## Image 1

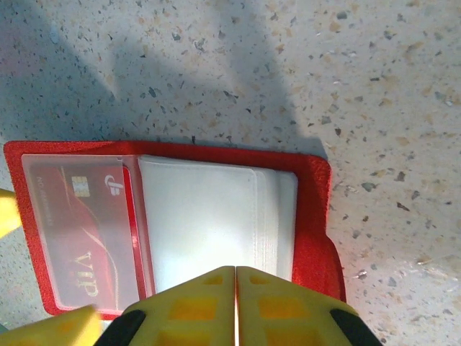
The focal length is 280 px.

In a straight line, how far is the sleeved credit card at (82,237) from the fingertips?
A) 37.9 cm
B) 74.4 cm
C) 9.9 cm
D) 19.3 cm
C
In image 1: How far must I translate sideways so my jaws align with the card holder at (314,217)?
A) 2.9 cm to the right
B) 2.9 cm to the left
A
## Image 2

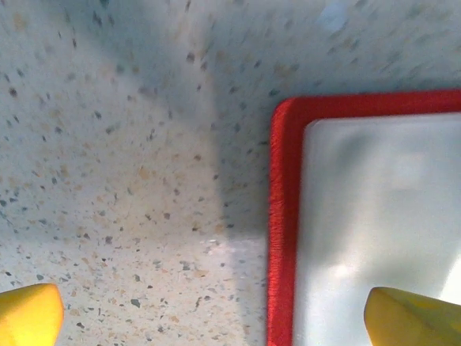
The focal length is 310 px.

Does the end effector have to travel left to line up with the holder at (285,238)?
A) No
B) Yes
A
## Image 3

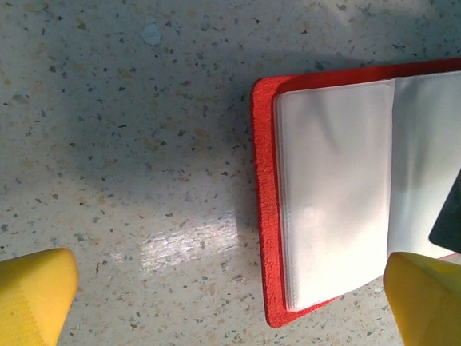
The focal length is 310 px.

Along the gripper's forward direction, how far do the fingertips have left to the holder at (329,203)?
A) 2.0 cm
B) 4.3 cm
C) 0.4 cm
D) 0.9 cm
B
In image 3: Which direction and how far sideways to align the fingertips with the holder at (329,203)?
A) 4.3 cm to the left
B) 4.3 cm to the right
B
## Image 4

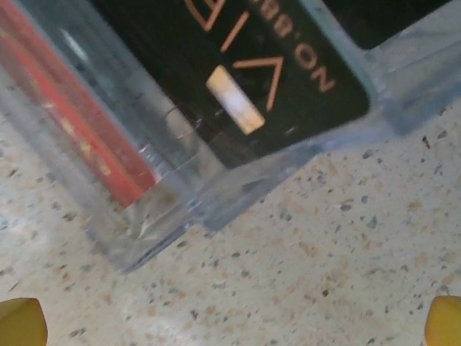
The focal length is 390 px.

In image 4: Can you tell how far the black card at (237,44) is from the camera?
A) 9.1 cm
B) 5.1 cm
B
